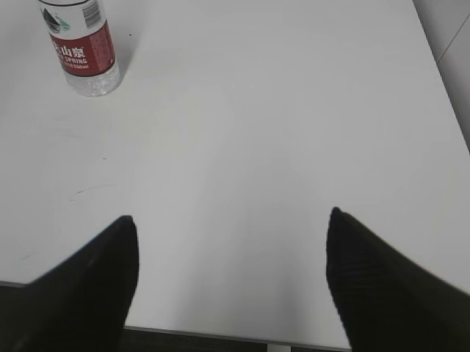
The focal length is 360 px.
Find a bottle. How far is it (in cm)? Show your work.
Position in the image: (79, 45)
Opposite edges: (56, 51), (111, 38)
Size in the image = √((111 − 56)² + (51 − 38)²) = 57 px
Real size ≈ 6.1 cm
Distance = focal length × real size ÷ size in the image = 360 × 6.1 ÷ 57 = 38.5 cm
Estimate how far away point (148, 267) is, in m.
0.332
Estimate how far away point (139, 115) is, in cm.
44.1
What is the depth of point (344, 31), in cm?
57.5
